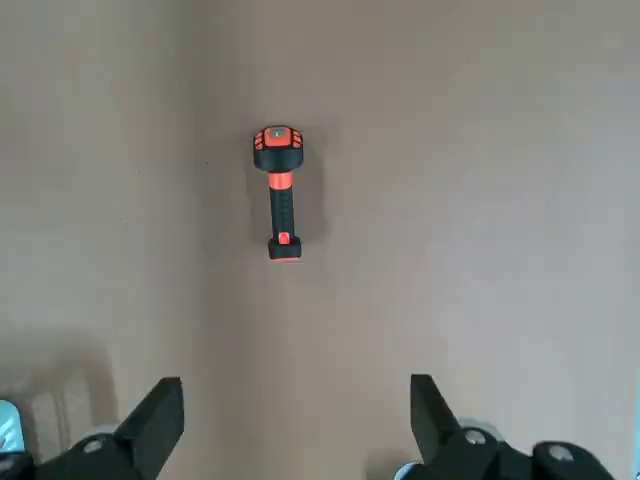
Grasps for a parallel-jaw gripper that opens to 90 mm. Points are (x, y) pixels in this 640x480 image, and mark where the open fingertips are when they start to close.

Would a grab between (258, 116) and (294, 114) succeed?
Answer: No

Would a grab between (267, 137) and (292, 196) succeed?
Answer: No

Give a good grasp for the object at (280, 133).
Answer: [[263, 194], [299, 192]]

